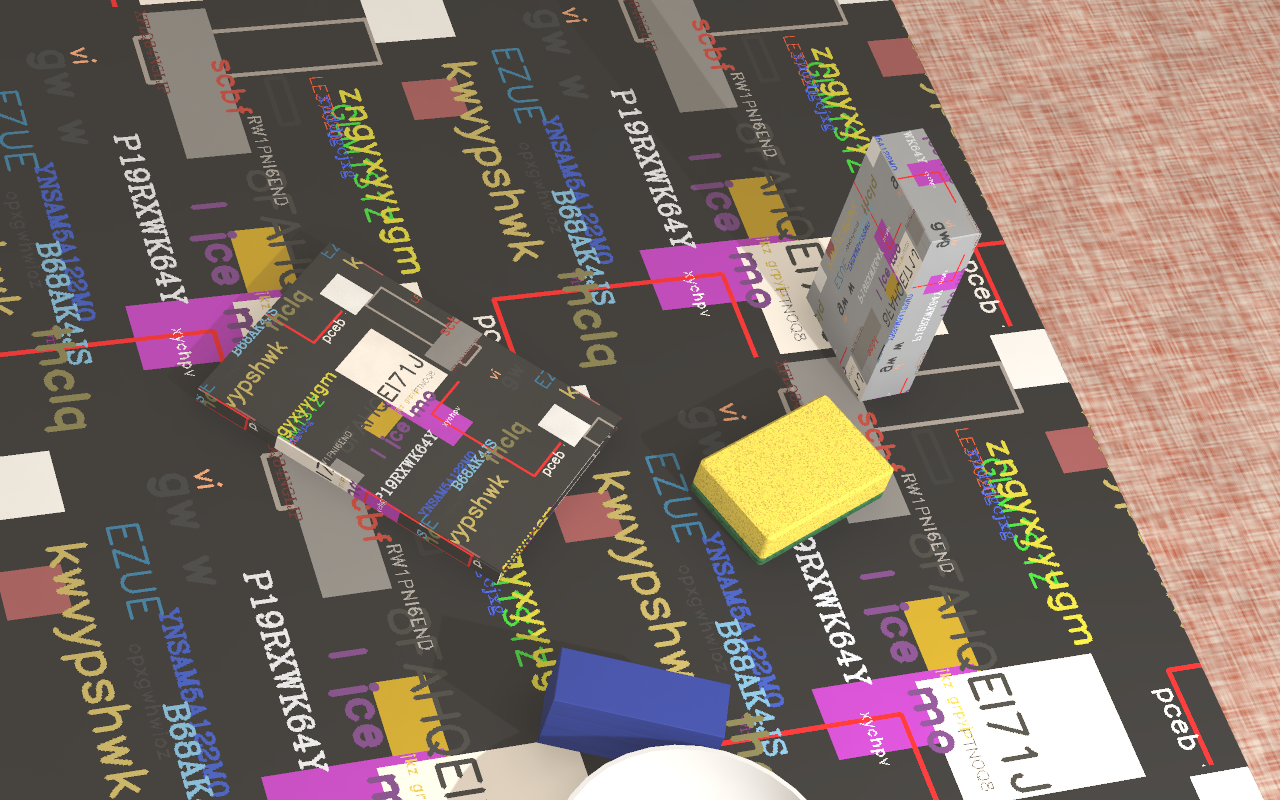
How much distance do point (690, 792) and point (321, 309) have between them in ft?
1.346

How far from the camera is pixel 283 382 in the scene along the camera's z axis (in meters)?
2.214

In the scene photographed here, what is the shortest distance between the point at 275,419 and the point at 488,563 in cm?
16.4

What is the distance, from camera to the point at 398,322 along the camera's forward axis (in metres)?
2.264

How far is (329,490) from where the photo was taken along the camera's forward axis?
218.6cm

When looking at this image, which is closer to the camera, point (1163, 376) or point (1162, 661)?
point (1162, 661)

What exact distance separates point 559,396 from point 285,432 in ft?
0.601

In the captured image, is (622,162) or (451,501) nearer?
(451,501)

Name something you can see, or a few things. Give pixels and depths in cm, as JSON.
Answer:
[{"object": "block", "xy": [628, 707], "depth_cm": 207.9}, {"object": "sponge", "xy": [791, 479], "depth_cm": 223.4}]

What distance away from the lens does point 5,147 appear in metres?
2.295

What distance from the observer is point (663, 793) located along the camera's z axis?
6.834 ft

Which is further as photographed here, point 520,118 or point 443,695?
point 520,118

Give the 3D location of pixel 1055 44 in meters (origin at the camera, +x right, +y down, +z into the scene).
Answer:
(0.415, -0.355, 3.506)

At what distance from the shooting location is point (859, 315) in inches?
90.69

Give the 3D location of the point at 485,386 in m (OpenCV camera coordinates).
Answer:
(-0.099, -0.009, 2.248)

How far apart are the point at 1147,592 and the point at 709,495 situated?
11.68 inches

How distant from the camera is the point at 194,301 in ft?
7.391

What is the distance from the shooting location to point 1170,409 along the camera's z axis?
324.5cm
